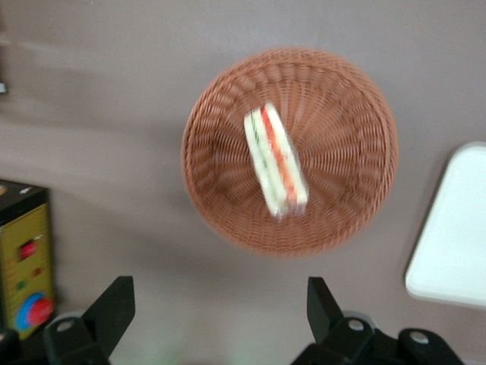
(1) If the camera image is displayed rotated a half-turn, which side, right or left, would the sandwich at pixel (275, 160) be on relative to the red button at pixel (41, 311)?
Solution: left
(2) Spin the picture a full turn in its own plane. Which side of the red button at pixel (41, 311) is the sandwich at pixel (275, 160) on then, left or right?
Solution: right
(3) If only the right half of the picture were kept, would the part of the round reddish-brown wicker basket at pixel (341, 152) be cropped out?
Solution: no
